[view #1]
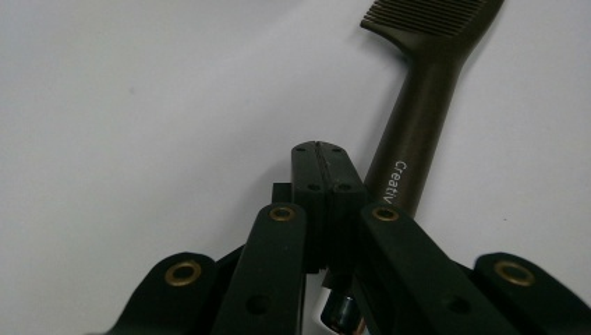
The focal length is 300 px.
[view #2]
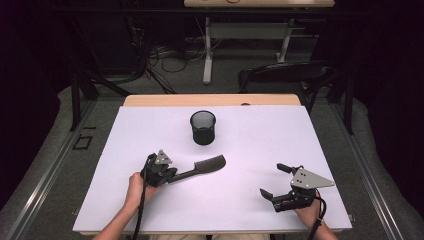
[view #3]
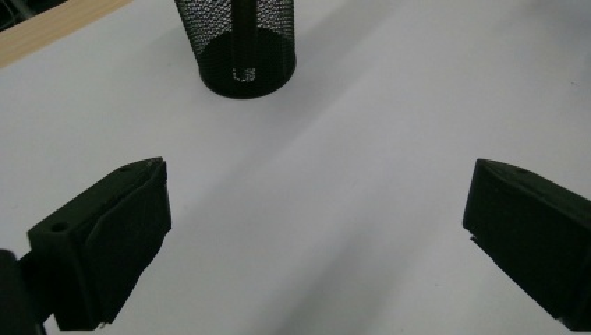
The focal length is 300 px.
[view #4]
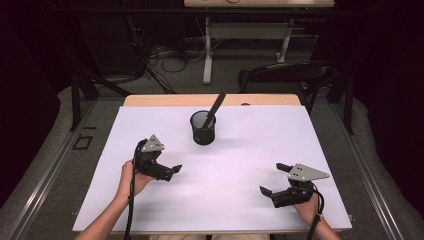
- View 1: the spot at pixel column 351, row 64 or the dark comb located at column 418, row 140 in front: dark comb located at column 418, row 140
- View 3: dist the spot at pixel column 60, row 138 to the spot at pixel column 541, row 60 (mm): 397
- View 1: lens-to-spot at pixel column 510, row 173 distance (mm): 114
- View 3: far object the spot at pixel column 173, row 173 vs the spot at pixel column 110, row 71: spot at pixel column 110, row 71
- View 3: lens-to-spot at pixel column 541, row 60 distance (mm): 259
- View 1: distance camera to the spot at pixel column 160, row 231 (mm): 110
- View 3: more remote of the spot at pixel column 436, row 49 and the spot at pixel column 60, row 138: spot at pixel column 436, row 49
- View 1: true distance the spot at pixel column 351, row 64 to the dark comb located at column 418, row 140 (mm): 49
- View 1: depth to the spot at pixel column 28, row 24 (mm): 147
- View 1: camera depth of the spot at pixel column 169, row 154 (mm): 121
